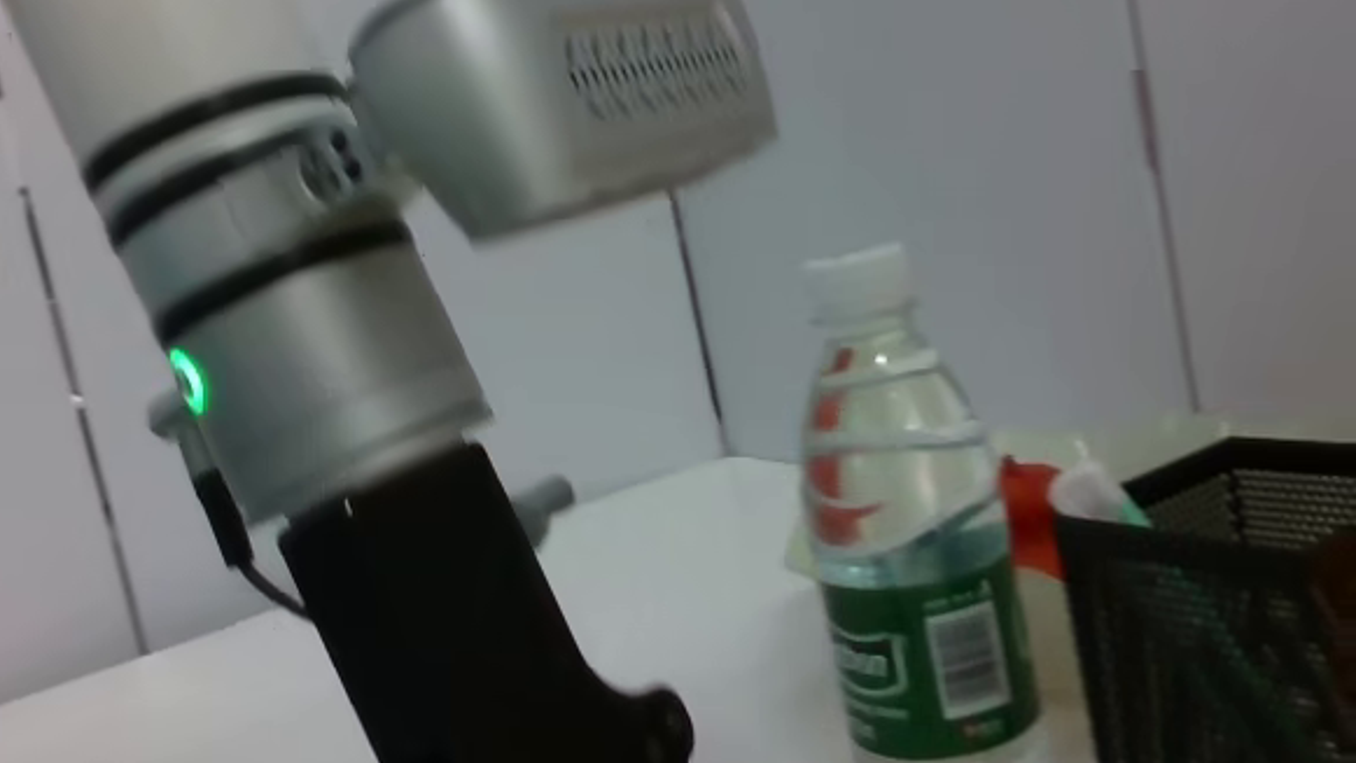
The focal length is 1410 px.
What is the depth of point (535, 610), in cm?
30.7
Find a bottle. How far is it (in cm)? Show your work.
Location: (918, 577)
Edge pixels: (812, 563), (1009, 530)
Size in the image = √((1009 − 812)² + (563 − 530)²) = 200 px
Physical size ≈ 6.0 cm
Distance = focal length × physical size / size in the image = 1410 × 6.0 / 200 = 42.3 cm
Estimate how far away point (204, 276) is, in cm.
29.6
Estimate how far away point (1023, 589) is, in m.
0.465
